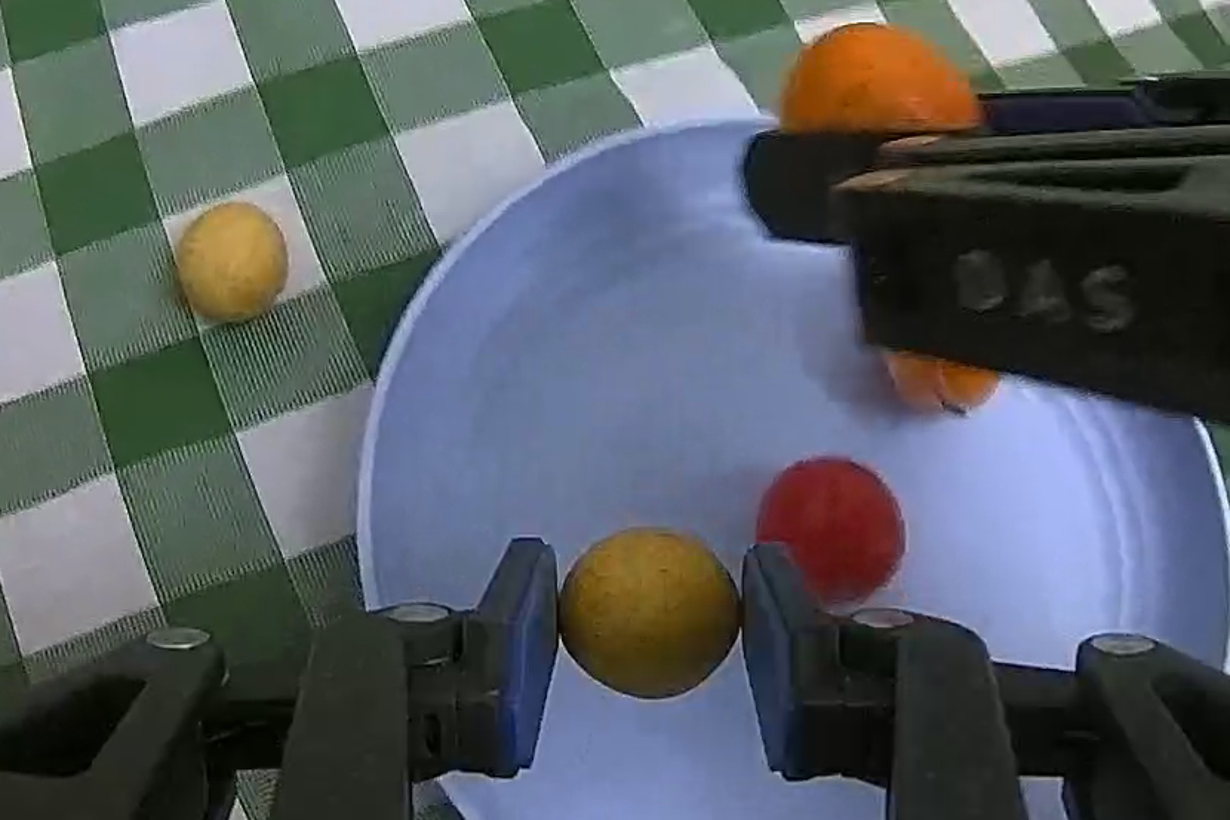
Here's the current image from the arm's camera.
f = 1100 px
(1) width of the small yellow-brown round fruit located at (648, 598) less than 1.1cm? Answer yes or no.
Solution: No
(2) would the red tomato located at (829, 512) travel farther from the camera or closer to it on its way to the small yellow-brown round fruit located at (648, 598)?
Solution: closer
